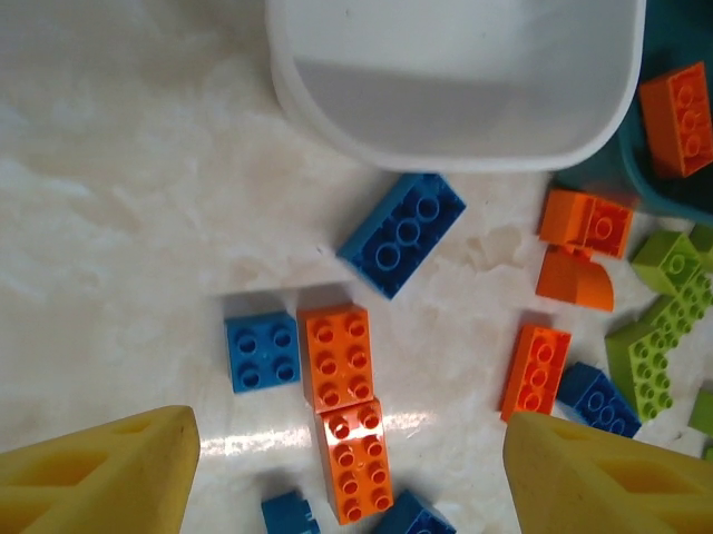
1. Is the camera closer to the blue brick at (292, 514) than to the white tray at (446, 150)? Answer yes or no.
no
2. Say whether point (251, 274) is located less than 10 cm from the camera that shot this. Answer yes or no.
no
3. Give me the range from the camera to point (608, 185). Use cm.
23.0 cm
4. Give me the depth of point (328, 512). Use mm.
246 mm
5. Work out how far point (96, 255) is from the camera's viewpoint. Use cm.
18.8 cm
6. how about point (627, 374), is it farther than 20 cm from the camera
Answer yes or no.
yes
